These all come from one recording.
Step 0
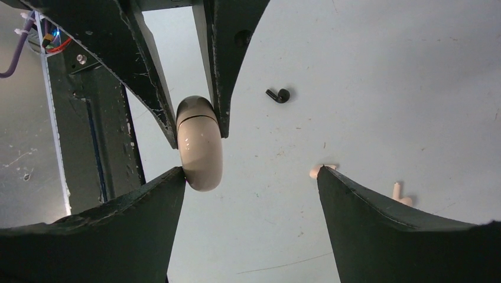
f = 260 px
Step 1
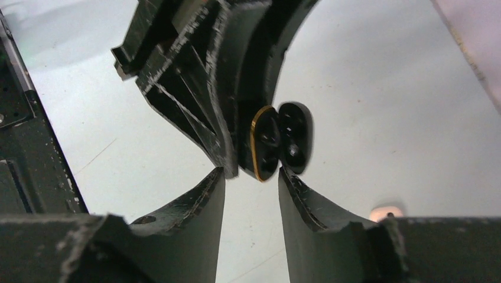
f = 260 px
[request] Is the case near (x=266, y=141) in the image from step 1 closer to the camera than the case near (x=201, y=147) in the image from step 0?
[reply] nope
